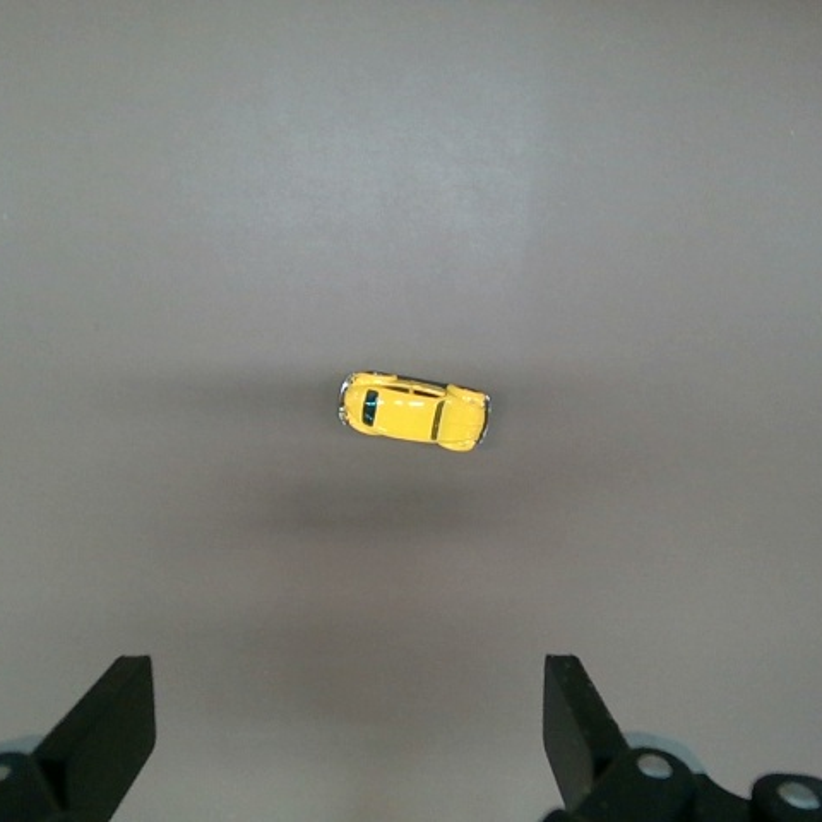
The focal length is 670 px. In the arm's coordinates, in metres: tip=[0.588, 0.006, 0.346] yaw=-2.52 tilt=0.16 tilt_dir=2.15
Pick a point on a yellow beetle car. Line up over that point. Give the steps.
Yellow beetle car: at (396, 406)
Going straight down, the gripper lands at: (380, 391)
Gap right in the picture ≈ 0.012 m
Gap up in the picture ≈ -0.011 m
Picture right, in the arm's axes = (cos(yaw), sin(yaw)) = (cos(-2.52), sin(-2.52)) = (-0.813, -0.582)
Picture up, in the arm's axes = (-sin(yaw), cos(yaw)) = (0.582, -0.813)
Move = gap right * picture right + gap up * picture up = 0.012 * (-0.813, -0.582) + (-0.011) * (0.582, -0.813) = (-0.016, 0.002) m
New position = tip + move = (0.588, 0.006) + (-0.016, 0.002) = (0.572, 0.008) m
Distance to move = sqrt((-0.016)^2 + 0.002^2) = 0.016 m
Lined up to begin with (within 0.02 m)? 0.016 < 0.02, so yes
